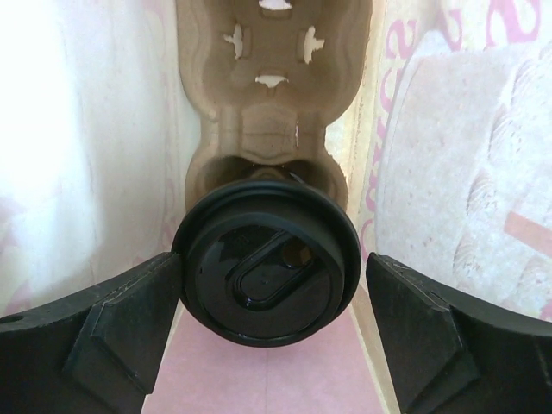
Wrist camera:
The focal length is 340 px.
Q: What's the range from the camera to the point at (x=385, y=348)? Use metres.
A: 0.13
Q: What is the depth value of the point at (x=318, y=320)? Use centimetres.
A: 14
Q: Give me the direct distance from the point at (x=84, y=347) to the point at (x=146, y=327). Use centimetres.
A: 4
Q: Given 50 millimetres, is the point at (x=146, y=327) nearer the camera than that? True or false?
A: false
